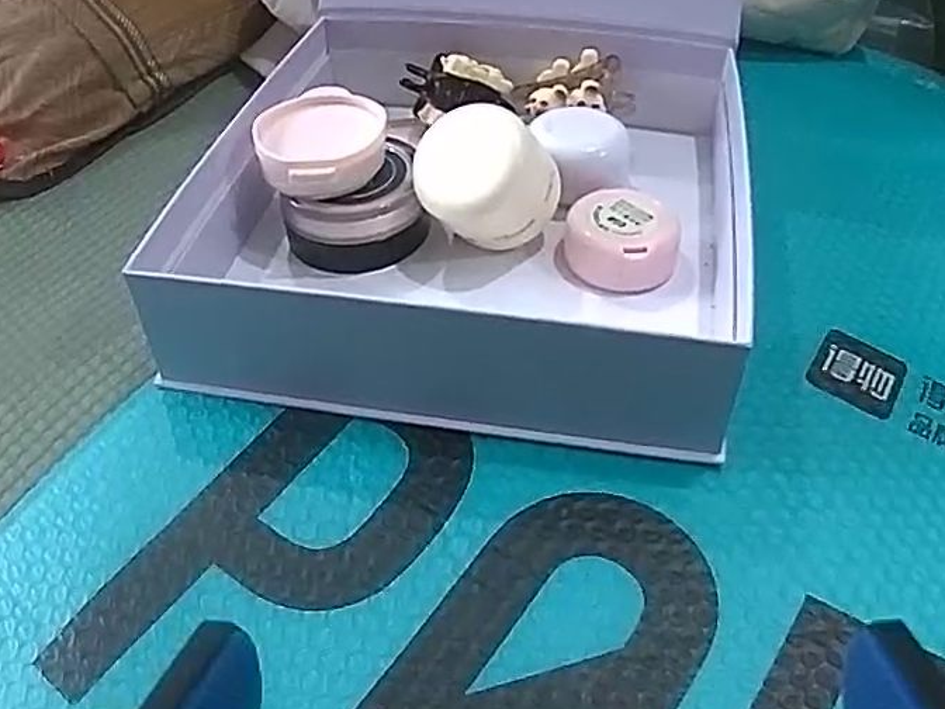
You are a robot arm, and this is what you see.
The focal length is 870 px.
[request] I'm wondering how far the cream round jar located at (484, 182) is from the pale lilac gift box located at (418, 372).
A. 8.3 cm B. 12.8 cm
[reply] A
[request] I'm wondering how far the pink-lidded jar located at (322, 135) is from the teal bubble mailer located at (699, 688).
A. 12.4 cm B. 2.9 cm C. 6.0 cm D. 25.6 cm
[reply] D
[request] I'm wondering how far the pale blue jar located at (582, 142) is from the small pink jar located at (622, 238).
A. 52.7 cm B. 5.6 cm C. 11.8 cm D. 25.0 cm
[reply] B
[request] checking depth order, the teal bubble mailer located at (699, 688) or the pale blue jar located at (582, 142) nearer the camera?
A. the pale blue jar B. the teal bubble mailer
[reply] B
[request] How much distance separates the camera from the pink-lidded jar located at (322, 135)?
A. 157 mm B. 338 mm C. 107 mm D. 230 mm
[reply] B
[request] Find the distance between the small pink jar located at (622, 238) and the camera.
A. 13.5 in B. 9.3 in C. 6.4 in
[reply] A
